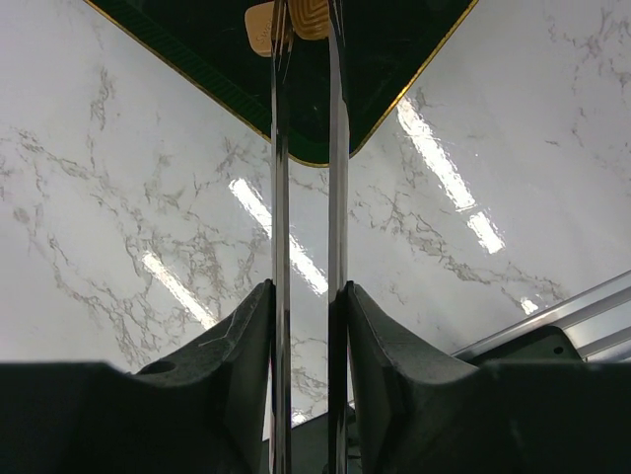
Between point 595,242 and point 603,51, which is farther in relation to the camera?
point 595,242

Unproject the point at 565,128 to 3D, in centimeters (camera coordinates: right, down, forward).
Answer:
(14.9, -6.4, 22.5)

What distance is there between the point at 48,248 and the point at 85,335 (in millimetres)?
84

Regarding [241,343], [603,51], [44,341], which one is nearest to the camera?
[241,343]

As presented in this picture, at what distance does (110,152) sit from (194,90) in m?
0.079

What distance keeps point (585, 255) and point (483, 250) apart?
6.5 centimetres

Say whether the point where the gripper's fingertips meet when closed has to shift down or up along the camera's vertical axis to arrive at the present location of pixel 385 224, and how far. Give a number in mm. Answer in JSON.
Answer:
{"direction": "up", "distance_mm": 30}

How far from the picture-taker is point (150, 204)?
0.281m

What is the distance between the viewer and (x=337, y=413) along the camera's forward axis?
120 mm

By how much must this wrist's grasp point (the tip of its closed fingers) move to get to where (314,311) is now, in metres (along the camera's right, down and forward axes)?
(0.002, 0.036, 0.147)

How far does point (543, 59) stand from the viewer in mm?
214

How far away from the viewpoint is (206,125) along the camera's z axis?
25.4 centimetres

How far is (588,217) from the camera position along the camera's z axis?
0.797 ft

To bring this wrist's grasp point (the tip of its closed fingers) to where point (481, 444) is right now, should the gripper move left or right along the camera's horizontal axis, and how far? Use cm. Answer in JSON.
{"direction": "right", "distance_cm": 1.8}

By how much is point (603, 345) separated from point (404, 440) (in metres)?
0.292

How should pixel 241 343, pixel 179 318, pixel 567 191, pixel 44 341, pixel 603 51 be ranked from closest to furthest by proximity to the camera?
pixel 241 343, pixel 603 51, pixel 567 191, pixel 179 318, pixel 44 341

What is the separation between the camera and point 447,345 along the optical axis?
292mm

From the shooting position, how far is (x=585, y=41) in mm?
208

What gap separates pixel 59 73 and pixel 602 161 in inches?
13.76

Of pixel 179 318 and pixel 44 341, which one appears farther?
pixel 44 341

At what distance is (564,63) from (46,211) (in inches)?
14.34

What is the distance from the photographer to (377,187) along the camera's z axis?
0.832ft

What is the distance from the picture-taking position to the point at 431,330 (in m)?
0.289

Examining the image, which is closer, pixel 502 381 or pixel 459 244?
pixel 502 381

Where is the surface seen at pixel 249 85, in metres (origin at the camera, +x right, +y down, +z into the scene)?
(-0.039, -0.094, 0.237)

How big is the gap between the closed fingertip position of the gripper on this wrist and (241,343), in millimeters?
63

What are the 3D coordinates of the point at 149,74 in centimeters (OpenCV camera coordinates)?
(-10.6, -10.5, 24.6)
